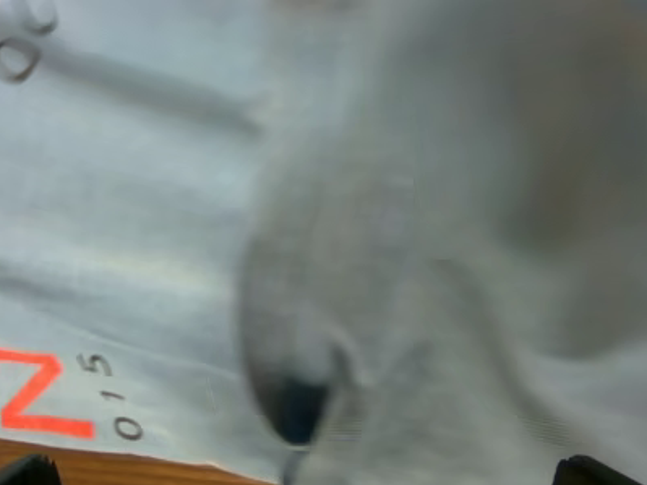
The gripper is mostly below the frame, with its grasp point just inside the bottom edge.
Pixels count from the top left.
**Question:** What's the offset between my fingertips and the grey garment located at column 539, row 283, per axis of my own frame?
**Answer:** right 65 mm, up 12 mm, forward 62 mm

